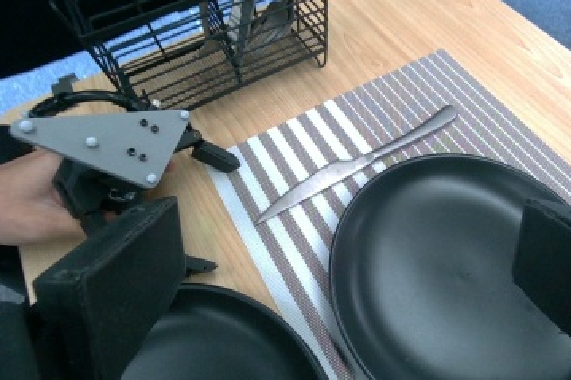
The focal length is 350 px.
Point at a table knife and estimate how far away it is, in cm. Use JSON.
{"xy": [361, 161], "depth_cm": 33.3}
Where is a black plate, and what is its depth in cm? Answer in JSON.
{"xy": [441, 261], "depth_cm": 28.2}
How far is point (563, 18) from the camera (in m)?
1.343
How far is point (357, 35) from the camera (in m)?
0.417
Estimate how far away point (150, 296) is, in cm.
7.1
